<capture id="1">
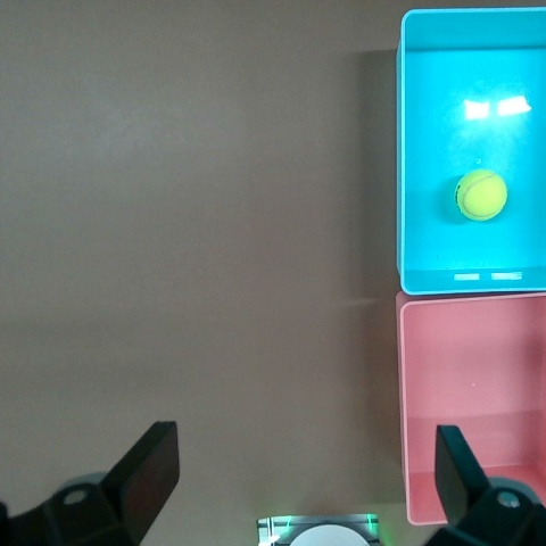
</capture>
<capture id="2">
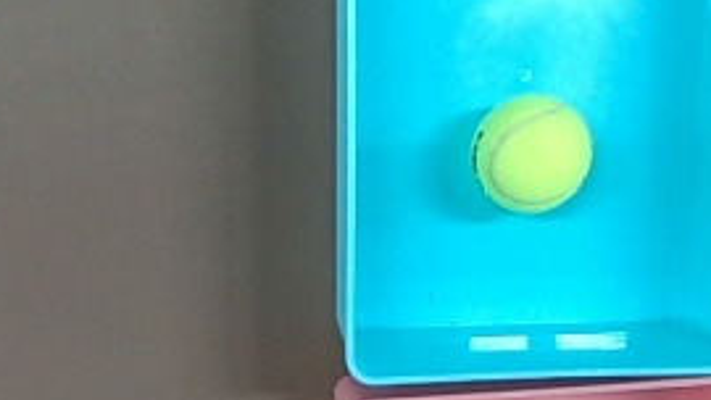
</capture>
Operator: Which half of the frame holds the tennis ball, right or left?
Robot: right
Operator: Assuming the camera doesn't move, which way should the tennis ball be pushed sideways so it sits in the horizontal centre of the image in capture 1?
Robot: left
